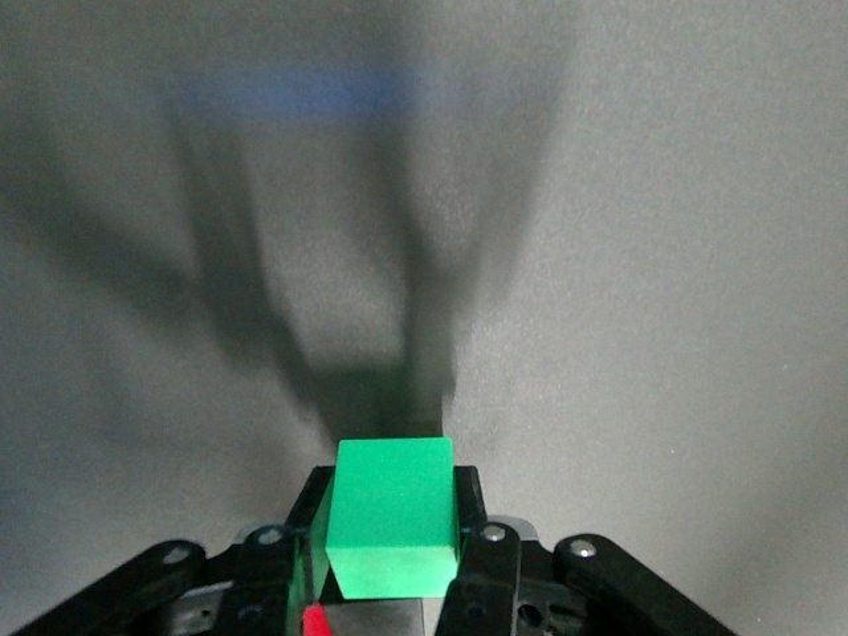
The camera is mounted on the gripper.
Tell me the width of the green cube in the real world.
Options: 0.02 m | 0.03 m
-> 0.03 m
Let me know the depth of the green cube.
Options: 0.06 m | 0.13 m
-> 0.13 m
